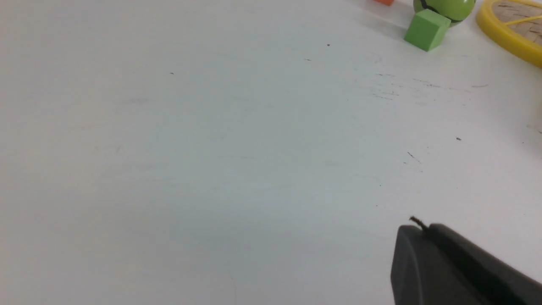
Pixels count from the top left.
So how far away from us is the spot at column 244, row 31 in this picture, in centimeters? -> 43.0 centimeters.
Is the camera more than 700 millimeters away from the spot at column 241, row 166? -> No.
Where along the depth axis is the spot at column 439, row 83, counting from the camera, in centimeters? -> 42.2 centimeters.
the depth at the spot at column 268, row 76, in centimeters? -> 37.5 centimeters.
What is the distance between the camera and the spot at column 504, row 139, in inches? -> 14.4 inches.
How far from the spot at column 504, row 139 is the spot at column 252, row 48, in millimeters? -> 266 millimeters.
